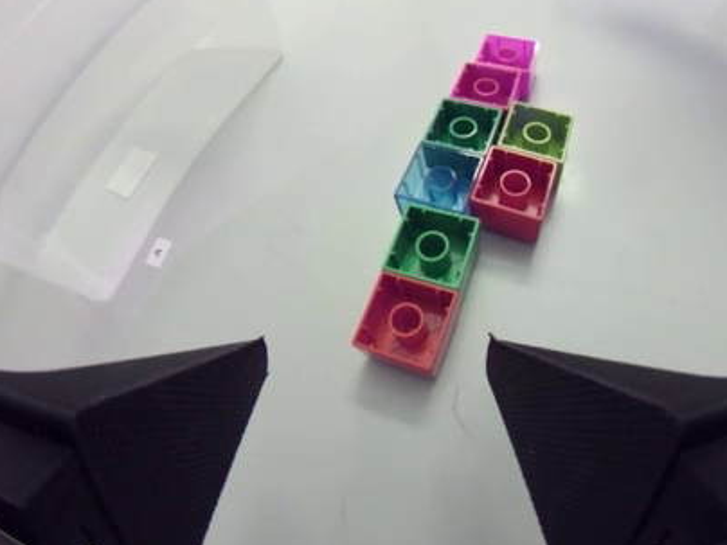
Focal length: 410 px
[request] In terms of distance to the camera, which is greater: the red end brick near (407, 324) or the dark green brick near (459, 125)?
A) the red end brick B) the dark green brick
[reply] B
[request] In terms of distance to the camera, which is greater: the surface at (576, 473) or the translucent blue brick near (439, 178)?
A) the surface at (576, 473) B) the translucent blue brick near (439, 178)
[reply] B
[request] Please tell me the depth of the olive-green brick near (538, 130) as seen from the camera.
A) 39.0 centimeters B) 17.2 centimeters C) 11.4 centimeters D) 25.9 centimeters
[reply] B
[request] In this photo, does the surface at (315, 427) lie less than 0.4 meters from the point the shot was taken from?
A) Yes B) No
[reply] A
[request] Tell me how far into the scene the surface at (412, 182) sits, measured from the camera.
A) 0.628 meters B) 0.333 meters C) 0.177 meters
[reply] C
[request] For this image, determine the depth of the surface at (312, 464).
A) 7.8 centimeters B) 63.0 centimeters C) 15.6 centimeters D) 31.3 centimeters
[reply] C
